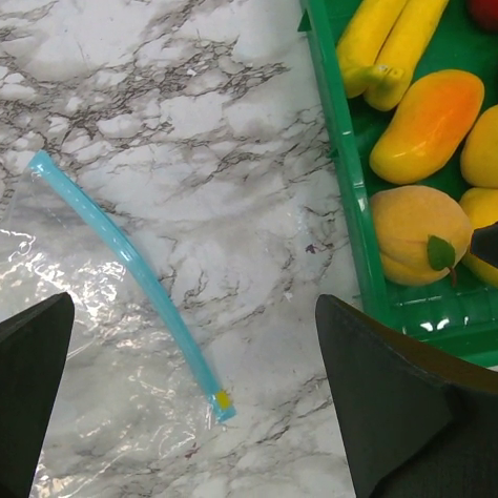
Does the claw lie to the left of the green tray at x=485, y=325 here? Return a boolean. true
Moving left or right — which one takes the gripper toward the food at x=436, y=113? right
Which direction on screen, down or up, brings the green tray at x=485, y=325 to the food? up
